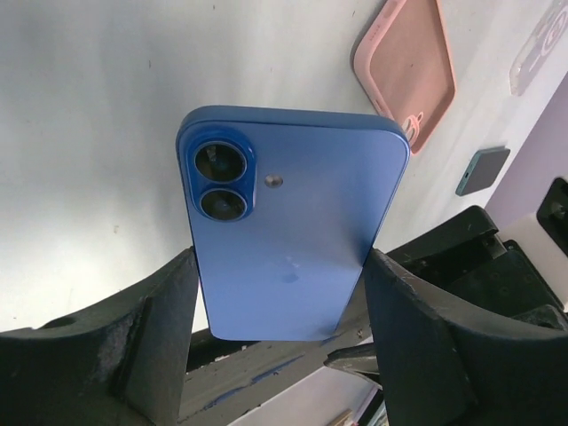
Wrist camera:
Straight-line distance, the phone at (284, 240) to pixel (416, 303): 54 millimeters.
The straight-line distance between pixel (400, 81) and pixel (477, 191) is 420 millimeters.
The distance from the camera to the phone at (284, 240) is 129 millimeters.
Looking at pixel (208, 207) and pixel (400, 81), the camera sits closer to pixel (208, 207).
Of the two, pixel (477, 191) and pixel (416, 303), the one nearest the camera is pixel (416, 303).
Of pixel (227, 251) and pixel (123, 321), the one farther from the camera is pixel (227, 251).
In this image, the depth of pixel (188, 28) is roughly 141 millimeters.
The vector from pixel (208, 207) to pixel (188, 28) has a length of 81 millimeters.
